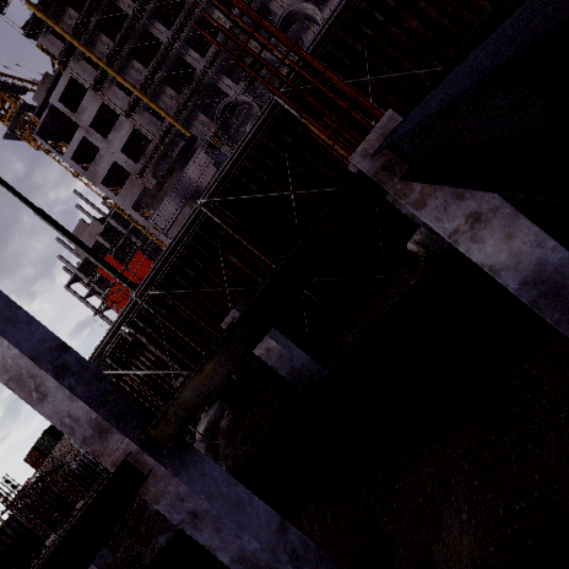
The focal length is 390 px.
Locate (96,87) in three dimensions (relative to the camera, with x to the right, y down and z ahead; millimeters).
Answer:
(-17913, -18739, 35736)

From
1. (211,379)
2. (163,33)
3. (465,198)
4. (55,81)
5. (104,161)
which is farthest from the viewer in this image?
(55,81)

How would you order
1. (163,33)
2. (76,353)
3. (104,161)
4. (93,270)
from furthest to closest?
(93,270) > (104,161) > (163,33) > (76,353)

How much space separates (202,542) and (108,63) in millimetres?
40885

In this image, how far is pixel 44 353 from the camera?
5.31 metres

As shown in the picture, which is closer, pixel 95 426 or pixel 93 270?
pixel 95 426

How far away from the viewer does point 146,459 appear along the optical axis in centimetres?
524

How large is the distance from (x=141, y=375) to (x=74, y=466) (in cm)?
1856

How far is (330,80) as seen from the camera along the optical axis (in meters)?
3.99

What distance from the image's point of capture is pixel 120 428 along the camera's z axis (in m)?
5.24

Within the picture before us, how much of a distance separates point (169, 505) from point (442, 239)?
7180mm

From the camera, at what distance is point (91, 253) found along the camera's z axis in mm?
15913

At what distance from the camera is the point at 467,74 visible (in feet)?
3.16

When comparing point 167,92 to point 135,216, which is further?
point 135,216

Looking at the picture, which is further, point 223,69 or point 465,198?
point 223,69

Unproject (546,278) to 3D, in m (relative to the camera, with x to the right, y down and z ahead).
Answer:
(2.55, -0.06, 3.88)

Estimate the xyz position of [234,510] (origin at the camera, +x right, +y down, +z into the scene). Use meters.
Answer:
(-0.67, 3.00, 5.46)

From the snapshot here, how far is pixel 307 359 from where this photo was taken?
10425 mm

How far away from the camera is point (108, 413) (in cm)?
527

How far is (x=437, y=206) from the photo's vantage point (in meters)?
3.84

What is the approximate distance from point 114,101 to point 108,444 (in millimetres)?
39959

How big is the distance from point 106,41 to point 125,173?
523 inches

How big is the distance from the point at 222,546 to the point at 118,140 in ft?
132
